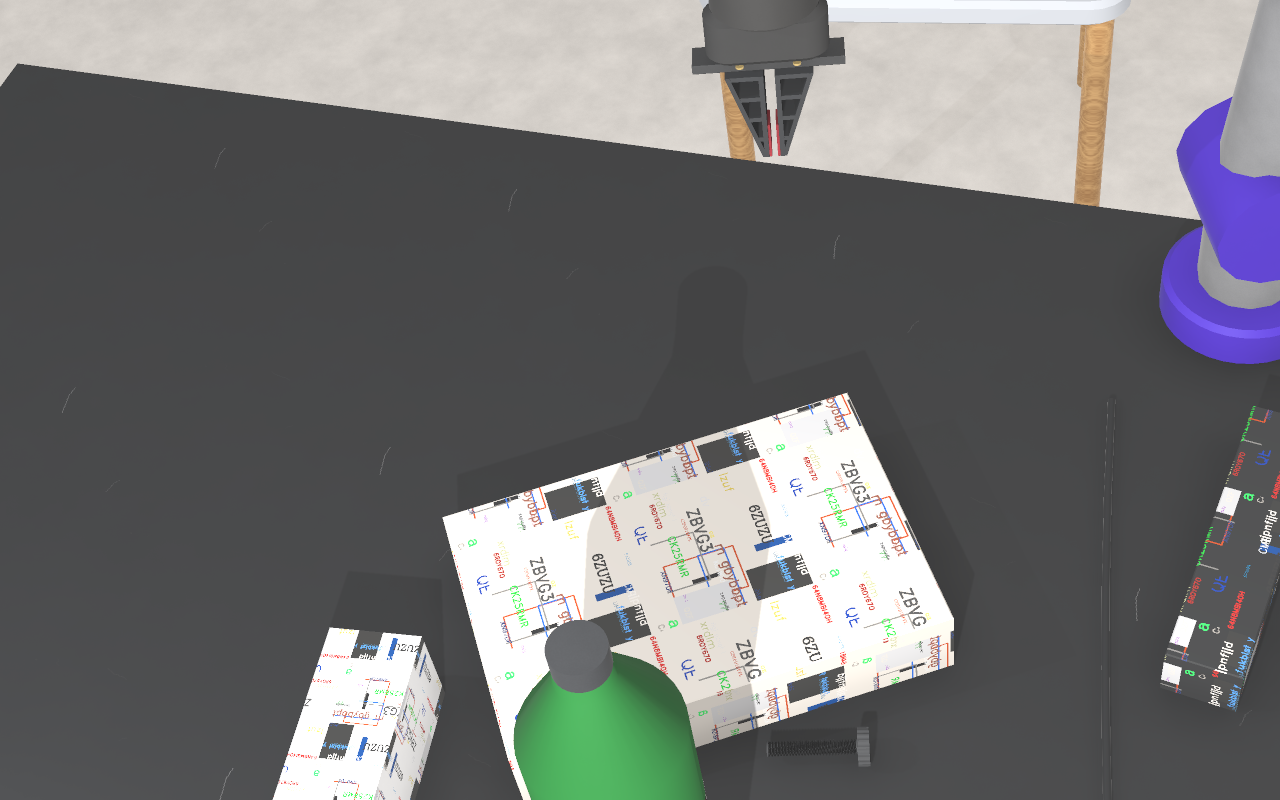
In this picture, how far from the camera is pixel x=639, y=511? 1.24m.
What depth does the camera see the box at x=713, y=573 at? 1.20m.
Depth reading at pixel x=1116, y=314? 1.37m.
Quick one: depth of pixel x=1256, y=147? 1.20m.
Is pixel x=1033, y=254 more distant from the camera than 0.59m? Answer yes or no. Yes.
